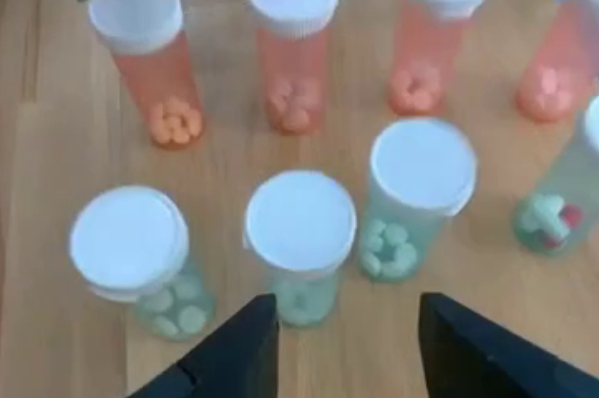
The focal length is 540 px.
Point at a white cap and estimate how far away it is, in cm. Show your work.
Position in the image: (131, 231)
Opposite edges: (82, 273), (179, 209)
Size in pixels = √((179 − 82)² + (273 − 209)²) = 116 px
Real size ≈ 2.6 cm
Depth = focal length × real size / size in pixels = 540 × 2.6 / 116 = 12.1 cm
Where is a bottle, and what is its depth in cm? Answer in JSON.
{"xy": [135, 5], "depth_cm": 15.5}
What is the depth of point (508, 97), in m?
0.218
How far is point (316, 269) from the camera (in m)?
0.121
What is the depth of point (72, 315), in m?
0.327
